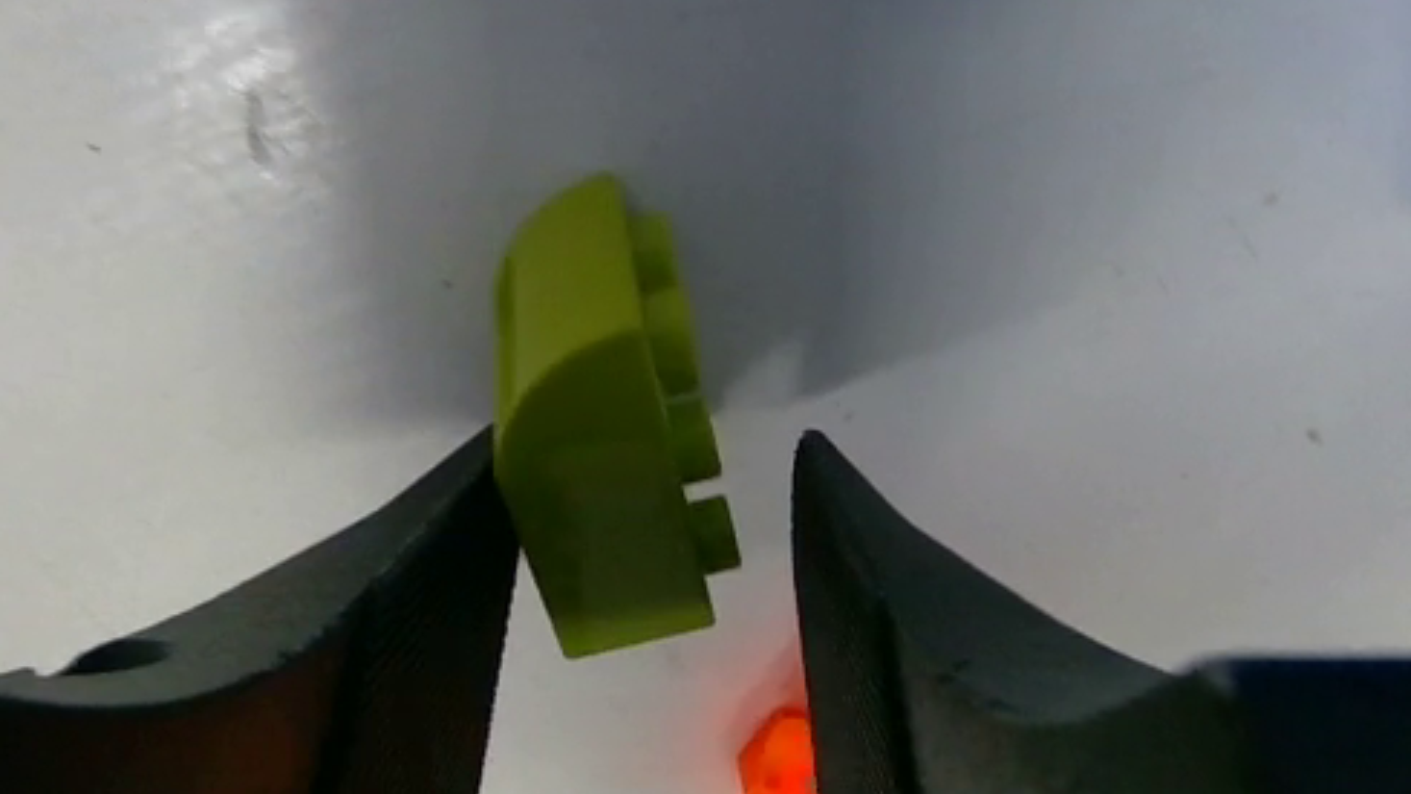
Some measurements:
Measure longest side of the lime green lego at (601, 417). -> approx. 5.2cm
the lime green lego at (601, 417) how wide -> approx. 2.2cm
